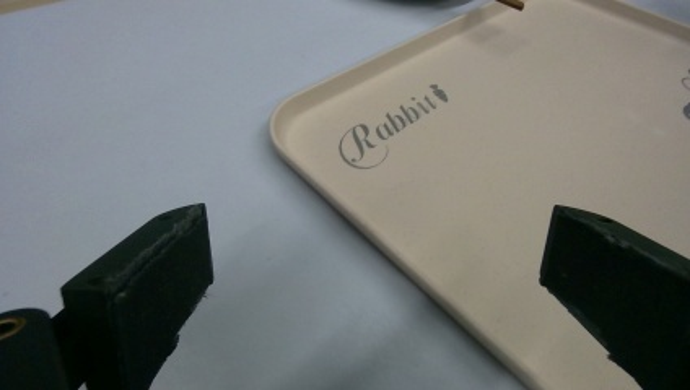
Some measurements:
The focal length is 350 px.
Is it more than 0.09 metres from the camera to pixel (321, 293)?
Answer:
yes
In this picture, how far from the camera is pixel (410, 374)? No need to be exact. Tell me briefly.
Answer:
It's 0.14 metres away.
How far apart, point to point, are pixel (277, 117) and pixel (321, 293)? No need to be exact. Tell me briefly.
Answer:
roughly 0.11 metres
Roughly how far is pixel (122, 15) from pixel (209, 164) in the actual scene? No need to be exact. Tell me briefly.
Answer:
Close to 0.20 metres.
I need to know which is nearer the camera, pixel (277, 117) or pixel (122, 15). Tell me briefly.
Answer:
Pixel (277, 117) is the nearer one.
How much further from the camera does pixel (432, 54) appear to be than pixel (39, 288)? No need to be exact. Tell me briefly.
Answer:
I'd say 0.13 metres.
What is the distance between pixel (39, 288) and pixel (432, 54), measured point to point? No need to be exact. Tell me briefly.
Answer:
About 0.29 metres, straight-line.
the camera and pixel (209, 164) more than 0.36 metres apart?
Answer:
no
